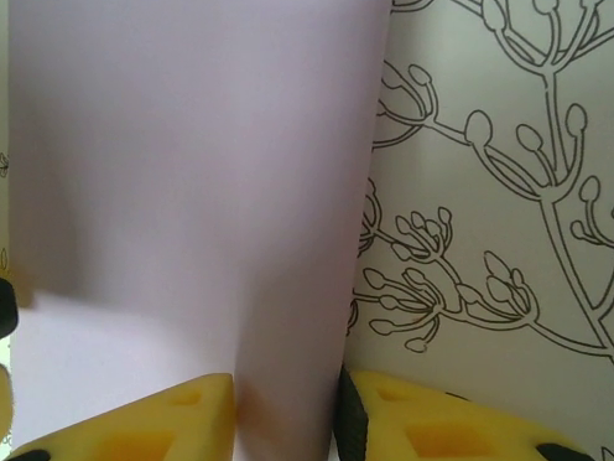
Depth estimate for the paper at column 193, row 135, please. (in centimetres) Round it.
10
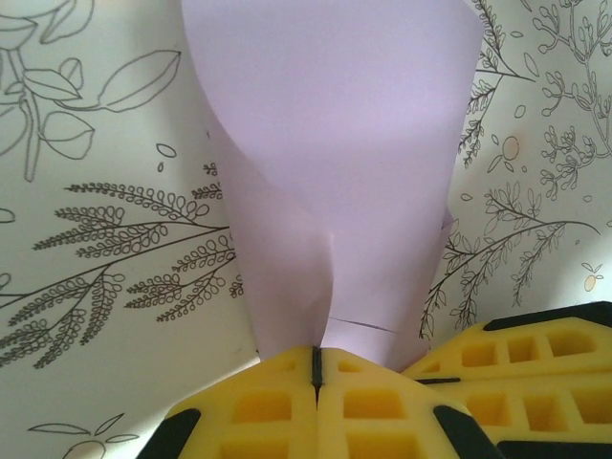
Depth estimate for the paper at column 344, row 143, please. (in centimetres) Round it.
10
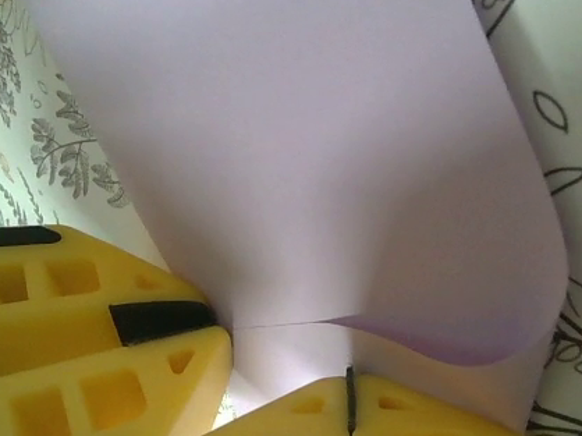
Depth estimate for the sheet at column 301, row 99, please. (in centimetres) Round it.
8
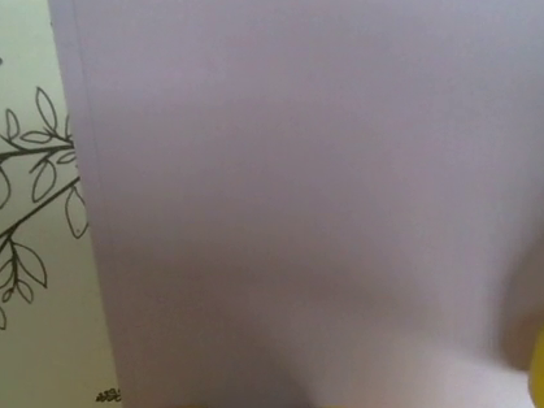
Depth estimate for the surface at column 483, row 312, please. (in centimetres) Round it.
10
